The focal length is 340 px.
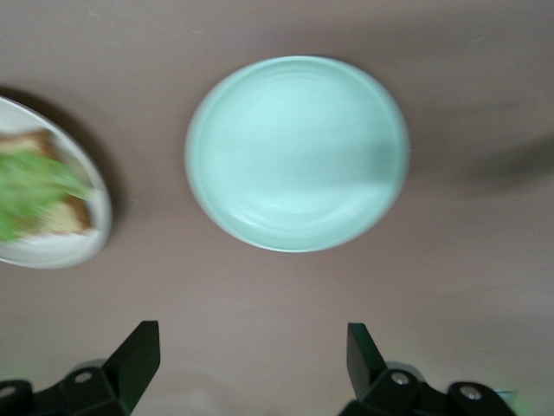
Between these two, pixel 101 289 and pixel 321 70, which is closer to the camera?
pixel 321 70

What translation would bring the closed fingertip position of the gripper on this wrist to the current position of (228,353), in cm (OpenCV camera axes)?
(-6.6, 16.1, 35.1)

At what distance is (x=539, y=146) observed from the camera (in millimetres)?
327

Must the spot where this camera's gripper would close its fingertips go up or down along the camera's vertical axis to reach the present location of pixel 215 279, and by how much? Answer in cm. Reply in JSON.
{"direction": "down", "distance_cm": 3.0}

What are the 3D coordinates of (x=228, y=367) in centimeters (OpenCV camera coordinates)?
(-8.0, 25.4, 53.5)

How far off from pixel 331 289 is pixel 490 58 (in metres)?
0.30

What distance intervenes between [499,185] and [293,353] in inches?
14.28

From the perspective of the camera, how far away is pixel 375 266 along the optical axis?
41.6 centimetres

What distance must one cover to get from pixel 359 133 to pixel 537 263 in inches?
11.68

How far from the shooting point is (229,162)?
13.10 inches

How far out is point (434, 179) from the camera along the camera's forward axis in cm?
34.9

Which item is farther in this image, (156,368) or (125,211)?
(125,211)

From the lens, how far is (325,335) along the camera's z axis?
19.27 inches

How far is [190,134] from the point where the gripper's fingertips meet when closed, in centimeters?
19.8

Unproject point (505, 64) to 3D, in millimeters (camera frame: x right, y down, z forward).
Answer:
(196, -125, 287)

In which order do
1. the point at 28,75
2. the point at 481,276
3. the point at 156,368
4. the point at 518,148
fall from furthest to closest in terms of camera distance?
the point at 481,276 > the point at 518,148 > the point at 28,75 > the point at 156,368

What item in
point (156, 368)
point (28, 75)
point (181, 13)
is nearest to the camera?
point (156, 368)

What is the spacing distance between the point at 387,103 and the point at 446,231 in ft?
0.61

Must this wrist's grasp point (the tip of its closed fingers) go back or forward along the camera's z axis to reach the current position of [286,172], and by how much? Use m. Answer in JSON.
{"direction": "forward", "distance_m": 0.176}

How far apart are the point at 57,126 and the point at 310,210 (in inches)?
10.08

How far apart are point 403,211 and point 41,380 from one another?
63.6 cm

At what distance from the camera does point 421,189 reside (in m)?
0.35

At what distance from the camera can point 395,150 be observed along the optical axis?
0.31 m

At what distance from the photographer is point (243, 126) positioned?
313mm

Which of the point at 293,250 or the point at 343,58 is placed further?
the point at 293,250

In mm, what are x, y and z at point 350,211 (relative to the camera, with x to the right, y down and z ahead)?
(76, 2, 356)

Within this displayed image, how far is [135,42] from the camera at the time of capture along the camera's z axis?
28.1 cm
